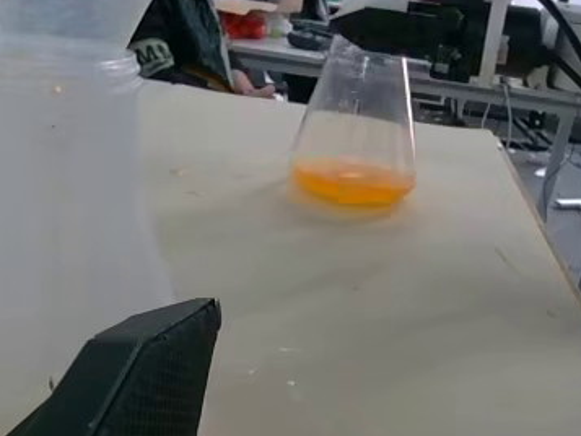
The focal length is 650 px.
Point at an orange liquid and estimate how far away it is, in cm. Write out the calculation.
Position in the image: (345, 183)
Edge pixels: (294, 174), (408, 193)
Size in pixels = √((408 − 294)² + (193 − 174)²) = 116 px
Actual size ≈ 8.4 cm
Depth = focal length × actual size / size in pixels = 650 × 8.4 / 116 = 47.1 cm
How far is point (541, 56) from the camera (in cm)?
38.4
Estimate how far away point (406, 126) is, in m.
0.47
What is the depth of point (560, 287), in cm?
40.0
